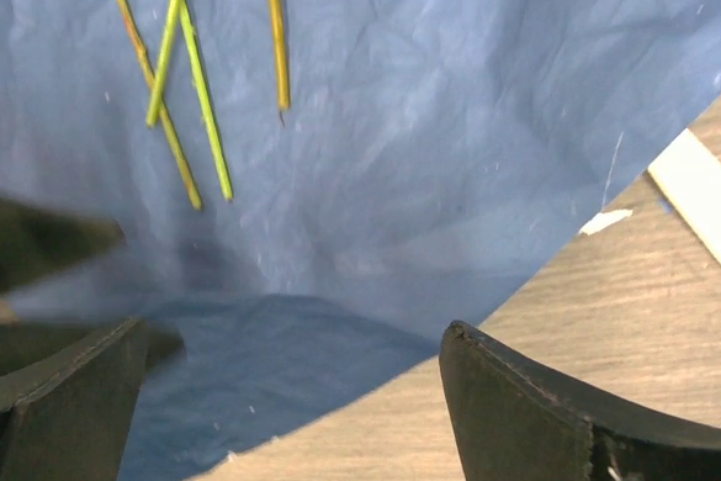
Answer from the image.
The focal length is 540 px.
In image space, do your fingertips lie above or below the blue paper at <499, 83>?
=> The fingertips appear below the blue paper at <499, 83> in the picture.
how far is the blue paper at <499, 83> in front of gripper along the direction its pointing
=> Looks like 13 cm.
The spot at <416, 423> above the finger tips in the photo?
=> No.
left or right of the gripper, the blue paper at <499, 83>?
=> Right, I think.
